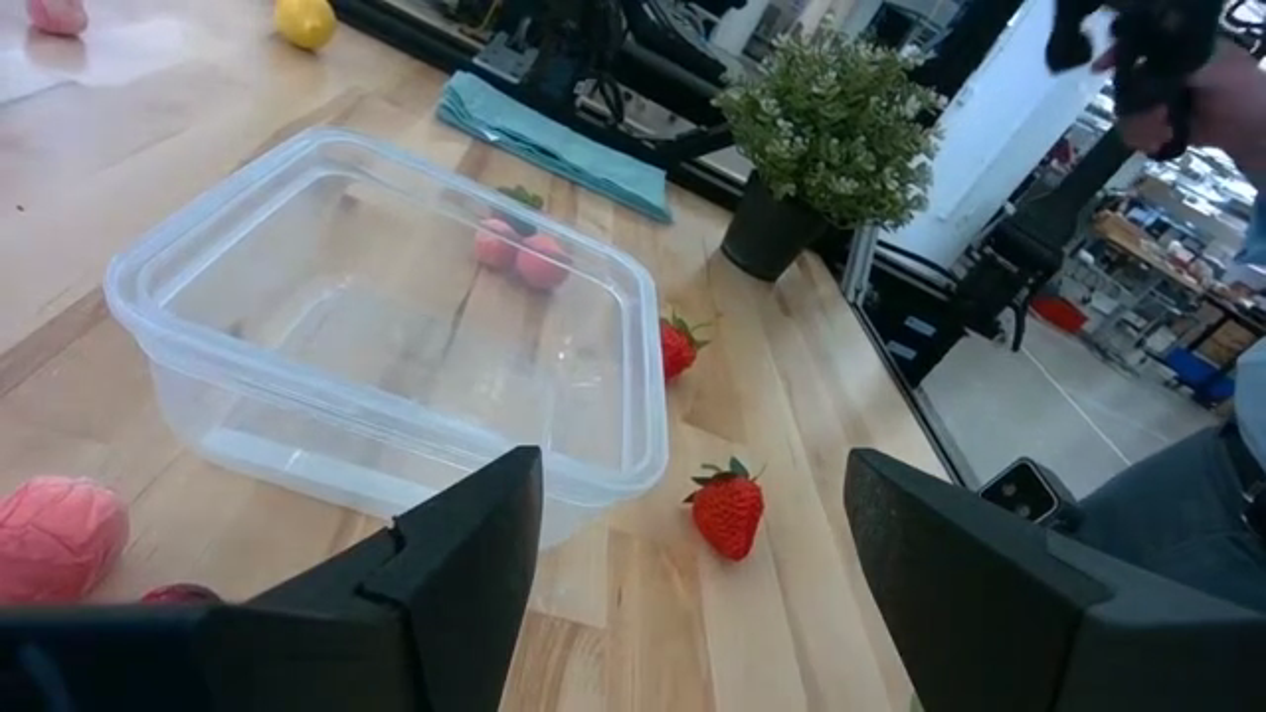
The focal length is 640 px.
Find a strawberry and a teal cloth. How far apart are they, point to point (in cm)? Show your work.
Strawberry: at (726, 501), depth: about 29.3 cm
Teal cloth: at (477, 107), depth: about 57.1 cm
Difference across the image: about 34.5 cm
Depth difference = 57.1 - 29.3 = 27.8 cm
Straight-line distance = sqrt(difference across the image^2 + depth difference^2) = sqrt(34.5^2 + 27.8^2) = 44.3 cm
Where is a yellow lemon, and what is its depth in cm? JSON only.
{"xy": [313, 32], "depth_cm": 51.2}
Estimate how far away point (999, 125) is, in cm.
324.0
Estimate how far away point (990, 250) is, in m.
0.853
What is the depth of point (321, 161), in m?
0.293
